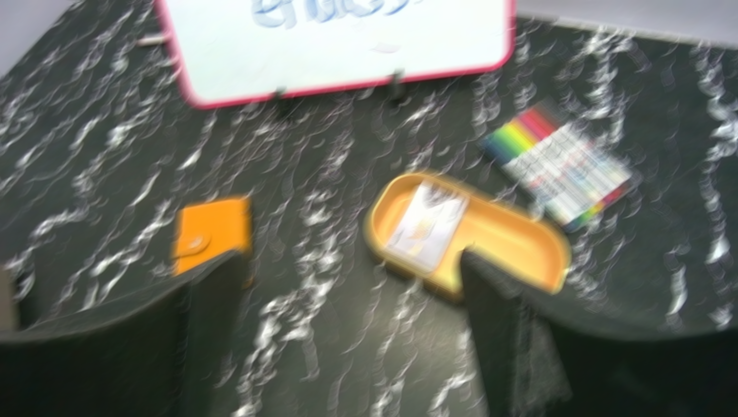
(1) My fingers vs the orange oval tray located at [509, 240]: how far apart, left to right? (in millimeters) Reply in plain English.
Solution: Seen from the wrist camera, the orange oval tray located at [509, 240] is offset from the fingertips by 156 mm right.
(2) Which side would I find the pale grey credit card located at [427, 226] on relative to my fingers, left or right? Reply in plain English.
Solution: To line up with the pale grey credit card located at [427, 226], the gripper must shift right.
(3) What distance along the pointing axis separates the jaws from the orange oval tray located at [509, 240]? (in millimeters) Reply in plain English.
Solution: Depth-wise, along the approach, the orange oval tray located at [509, 240] lies in front of the fingers by 148 mm.
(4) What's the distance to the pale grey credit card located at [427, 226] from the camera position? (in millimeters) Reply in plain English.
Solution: The distance between the lens and the pale grey credit card located at [427, 226] is 392 mm.
